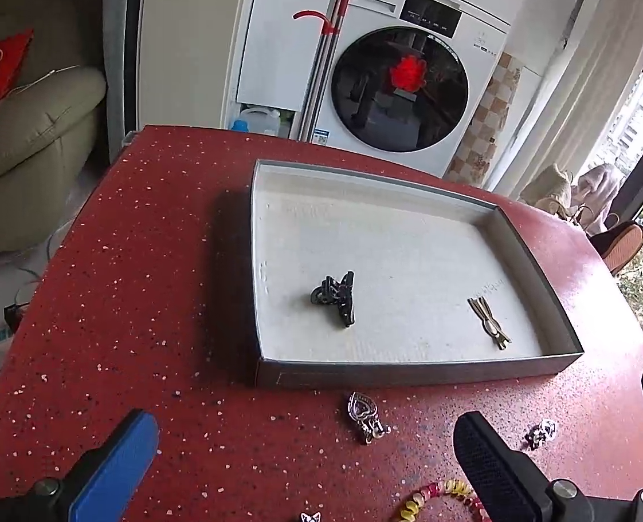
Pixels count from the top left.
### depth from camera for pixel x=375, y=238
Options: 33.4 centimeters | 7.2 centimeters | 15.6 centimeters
33.4 centimeters

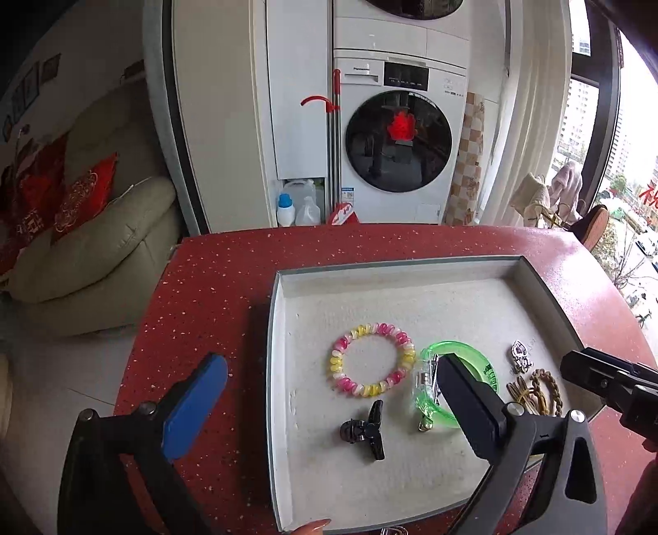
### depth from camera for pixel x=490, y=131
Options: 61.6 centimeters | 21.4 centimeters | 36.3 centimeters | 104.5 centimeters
104.5 centimeters

